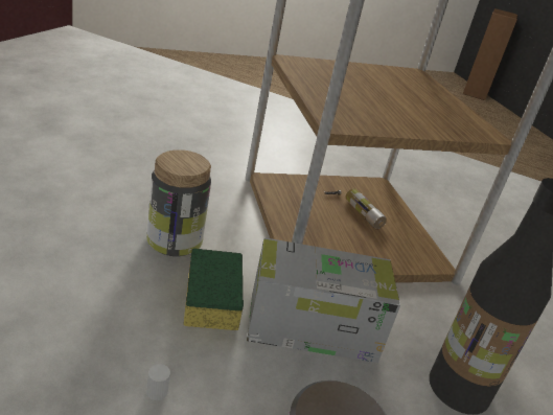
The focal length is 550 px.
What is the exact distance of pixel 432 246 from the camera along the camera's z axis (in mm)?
732

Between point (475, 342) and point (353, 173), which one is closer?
point (475, 342)

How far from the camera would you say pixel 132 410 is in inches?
18.34

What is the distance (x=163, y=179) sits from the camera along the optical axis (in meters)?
0.58

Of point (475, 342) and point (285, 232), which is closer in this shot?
point (475, 342)

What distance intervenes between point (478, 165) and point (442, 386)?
1.871 feet

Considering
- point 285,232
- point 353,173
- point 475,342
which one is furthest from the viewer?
point 353,173

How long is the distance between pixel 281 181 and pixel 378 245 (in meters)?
0.17

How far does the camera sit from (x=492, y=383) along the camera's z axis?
0.51 meters

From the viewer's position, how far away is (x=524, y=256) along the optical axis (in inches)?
17.67

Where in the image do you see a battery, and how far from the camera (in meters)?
(366, 209), 0.746 meters

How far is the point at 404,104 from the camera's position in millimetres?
640

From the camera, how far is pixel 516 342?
1.572 feet

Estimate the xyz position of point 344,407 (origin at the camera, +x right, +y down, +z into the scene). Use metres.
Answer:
(0.056, 0.164, 0.465)

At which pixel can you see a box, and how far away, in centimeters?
[322, 300], 51.9 centimeters

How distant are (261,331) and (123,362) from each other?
13.1 centimetres

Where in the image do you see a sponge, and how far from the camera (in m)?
[214, 290], 0.555 m

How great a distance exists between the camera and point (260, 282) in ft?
1.68

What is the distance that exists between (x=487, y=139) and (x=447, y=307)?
200mm

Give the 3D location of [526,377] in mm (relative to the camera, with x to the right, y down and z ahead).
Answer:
(256, 174, 582)
